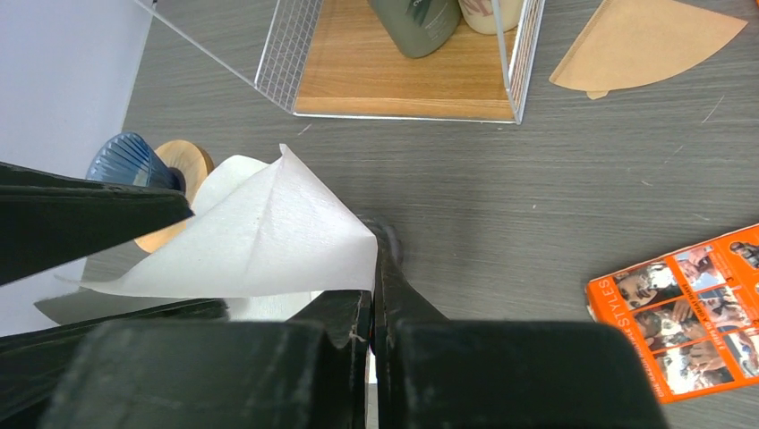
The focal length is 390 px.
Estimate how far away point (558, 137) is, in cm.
38.1
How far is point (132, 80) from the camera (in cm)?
73.5
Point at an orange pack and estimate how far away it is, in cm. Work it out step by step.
Pixel: (678, 301)
Edges: (669, 254), (714, 391)
Span in the image = √((714 − 669)² + (391 − 254)²) = 144 px
Real span ≈ 10.2 cm
Depth = focal length × real span / span in the image = 390 × 10.2 / 144 = 27.6 cm
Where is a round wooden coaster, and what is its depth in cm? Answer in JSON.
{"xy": [185, 158], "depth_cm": 39.1}
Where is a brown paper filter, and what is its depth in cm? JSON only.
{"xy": [646, 37], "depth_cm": 36.3}
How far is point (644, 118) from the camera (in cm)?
35.2
